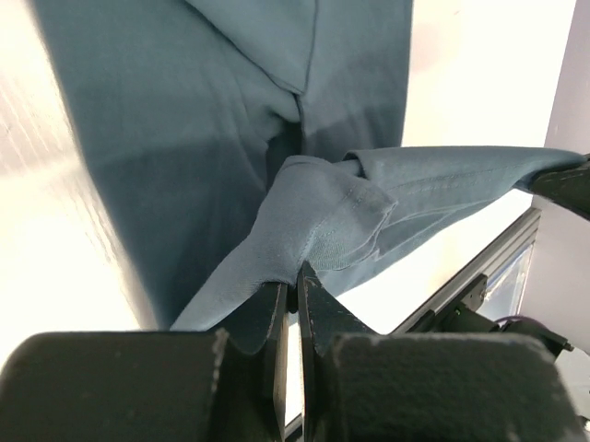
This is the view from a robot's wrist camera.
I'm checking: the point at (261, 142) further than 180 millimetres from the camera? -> Yes.
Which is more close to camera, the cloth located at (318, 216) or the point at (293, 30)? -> The cloth located at (318, 216).
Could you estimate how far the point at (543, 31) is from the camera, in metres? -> About 0.438 metres.
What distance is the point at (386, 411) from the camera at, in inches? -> About 1.1 inches.
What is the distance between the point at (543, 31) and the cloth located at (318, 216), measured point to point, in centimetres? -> About 48.9 centimetres.
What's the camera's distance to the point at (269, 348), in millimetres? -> About 65 millimetres.
